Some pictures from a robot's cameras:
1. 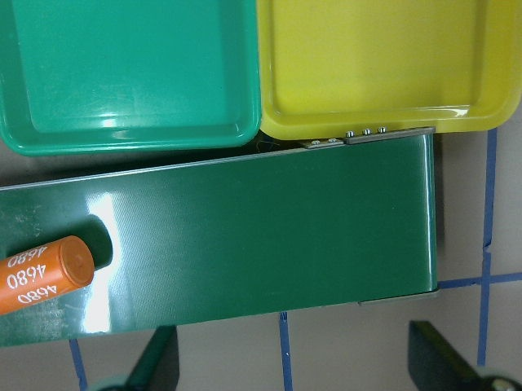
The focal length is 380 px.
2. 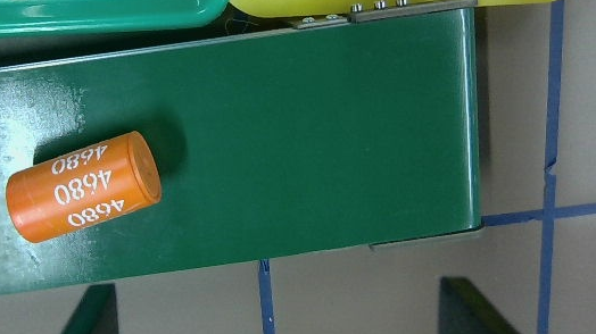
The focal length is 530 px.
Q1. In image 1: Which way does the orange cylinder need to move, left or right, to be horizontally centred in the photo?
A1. right

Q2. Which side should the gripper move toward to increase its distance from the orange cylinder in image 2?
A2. right

